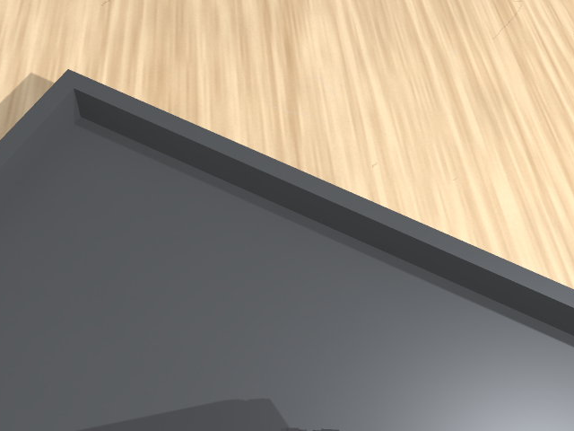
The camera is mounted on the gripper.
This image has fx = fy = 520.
(1) Camera-to-pixel (195, 256) range in cm? No need to be exact.
Solution: roughly 14 centimeters
(2) How far away does pixel (378, 426) sit from the point where this was shot in cm? No need to be exact.
Solution: roughly 12 centimeters
(3) What distance separates pixel (227, 281) from the camera in cm? No need to be exact.
Solution: roughly 14 centimeters
